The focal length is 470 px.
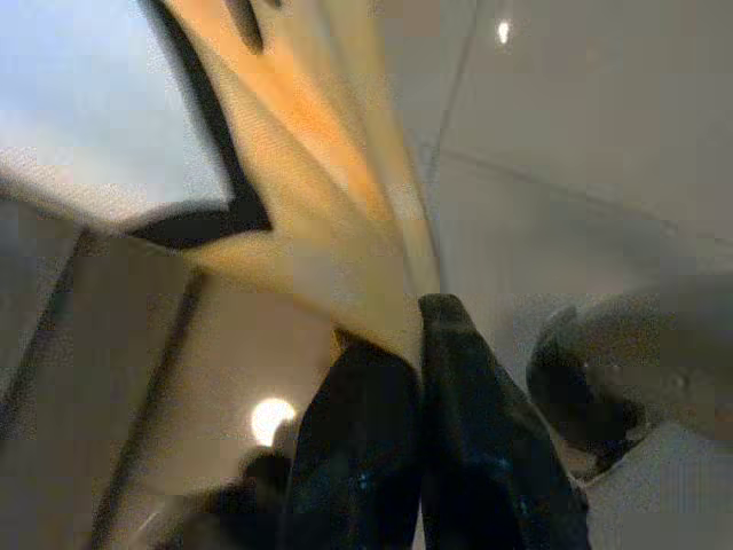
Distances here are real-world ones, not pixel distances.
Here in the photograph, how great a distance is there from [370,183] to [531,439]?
0.051 m

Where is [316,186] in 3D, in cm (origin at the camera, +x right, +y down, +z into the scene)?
(-0.9, -1.6, 8.2)

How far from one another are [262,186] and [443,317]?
0.039 meters

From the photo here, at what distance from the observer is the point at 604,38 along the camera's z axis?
864 millimetres

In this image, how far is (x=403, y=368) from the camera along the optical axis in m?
0.070

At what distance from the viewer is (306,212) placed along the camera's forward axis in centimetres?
8.0

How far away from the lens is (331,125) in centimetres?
9.0

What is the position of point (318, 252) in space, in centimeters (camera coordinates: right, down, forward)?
(-0.9, -0.4, 7.7)

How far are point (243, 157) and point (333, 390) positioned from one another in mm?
45

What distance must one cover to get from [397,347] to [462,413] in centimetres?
1.4

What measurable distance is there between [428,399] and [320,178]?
0.138 feet

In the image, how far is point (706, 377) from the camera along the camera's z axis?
244 mm

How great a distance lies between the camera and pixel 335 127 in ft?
0.294

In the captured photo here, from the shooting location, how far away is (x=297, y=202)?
8.1cm

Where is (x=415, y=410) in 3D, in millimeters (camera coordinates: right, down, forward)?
(6, 19, 67)

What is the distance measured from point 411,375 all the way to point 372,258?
0.020 m

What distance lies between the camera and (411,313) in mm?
74

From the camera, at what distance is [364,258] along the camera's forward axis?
0.077 metres
